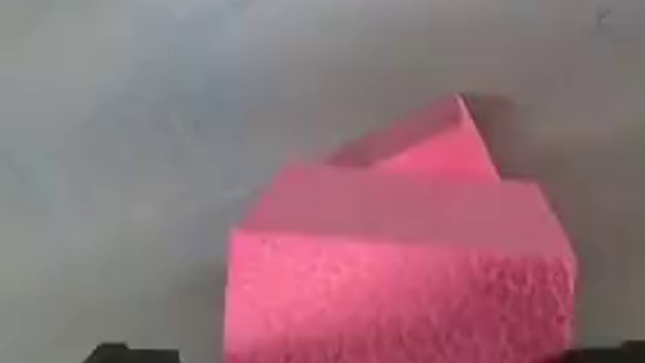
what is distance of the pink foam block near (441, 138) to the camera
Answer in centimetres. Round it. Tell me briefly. The camera sees the pink foam block near (441, 138) at a depth of 23 cm.
